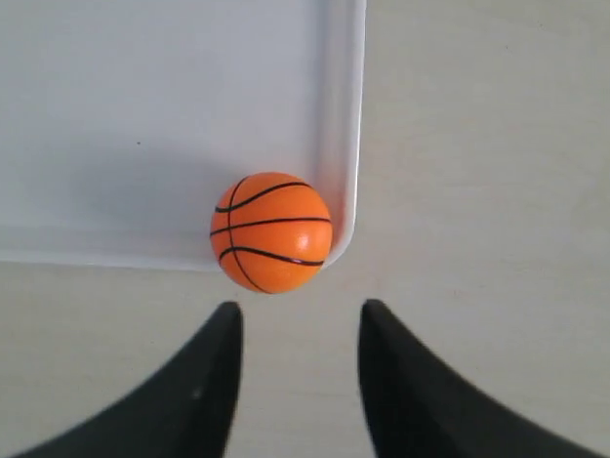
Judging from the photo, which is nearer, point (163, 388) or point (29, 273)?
point (163, 388)

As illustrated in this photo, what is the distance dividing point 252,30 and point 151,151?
0.09 metres

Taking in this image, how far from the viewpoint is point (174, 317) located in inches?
4.15

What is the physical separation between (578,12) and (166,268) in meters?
0.26

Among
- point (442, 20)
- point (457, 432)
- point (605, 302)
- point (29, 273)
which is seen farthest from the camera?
point (29, 273)

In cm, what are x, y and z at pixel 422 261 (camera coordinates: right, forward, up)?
(6.5, 27.1, -1.8)

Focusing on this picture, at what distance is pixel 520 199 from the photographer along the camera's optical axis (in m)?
0.26

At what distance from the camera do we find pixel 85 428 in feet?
0.22

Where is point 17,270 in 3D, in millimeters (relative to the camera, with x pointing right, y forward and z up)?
(-172, 291, -24)

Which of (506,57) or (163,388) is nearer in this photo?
(163,388)

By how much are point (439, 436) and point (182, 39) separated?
0.754 feet

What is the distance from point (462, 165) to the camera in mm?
257

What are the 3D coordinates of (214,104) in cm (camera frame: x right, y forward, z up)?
(-4.9, 25.8, 6.7)

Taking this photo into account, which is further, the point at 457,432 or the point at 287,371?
the point at 287,371

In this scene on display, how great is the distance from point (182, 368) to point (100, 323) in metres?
0.22

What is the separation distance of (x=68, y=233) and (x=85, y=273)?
1.02 inches

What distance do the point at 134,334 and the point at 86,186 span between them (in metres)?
0.09

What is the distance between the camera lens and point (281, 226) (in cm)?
21.2

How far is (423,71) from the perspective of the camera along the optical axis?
24.8 centimetres

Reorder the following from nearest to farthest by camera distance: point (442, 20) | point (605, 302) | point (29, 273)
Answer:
point (442, 20) → point (605, 302) → point (29, 273)

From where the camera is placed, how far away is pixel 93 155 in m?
0.27

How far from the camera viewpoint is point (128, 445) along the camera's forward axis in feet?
0.26

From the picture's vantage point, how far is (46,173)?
0.898 ft
